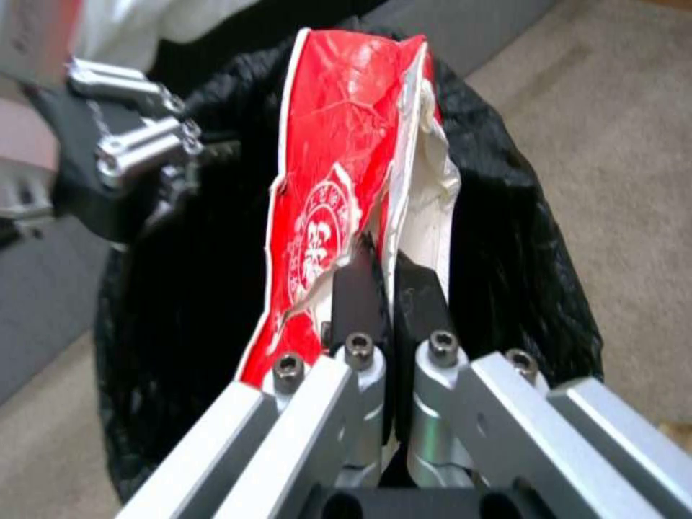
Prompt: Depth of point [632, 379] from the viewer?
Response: About 42.8 cm

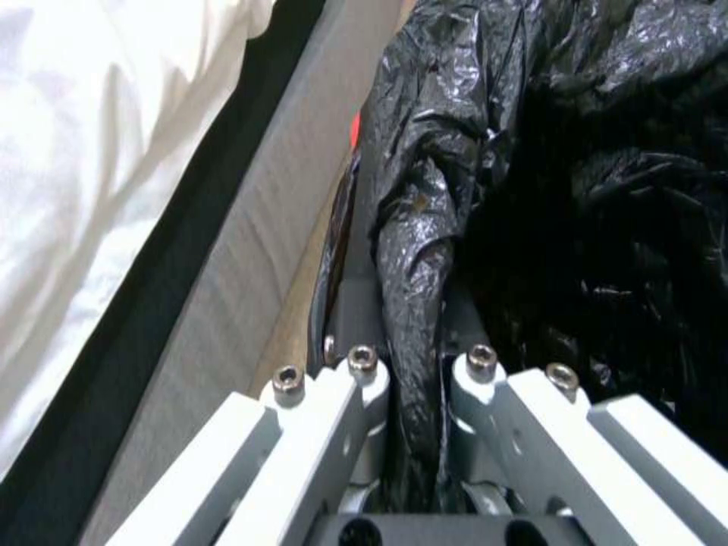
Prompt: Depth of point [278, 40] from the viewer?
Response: About 55.4 cm

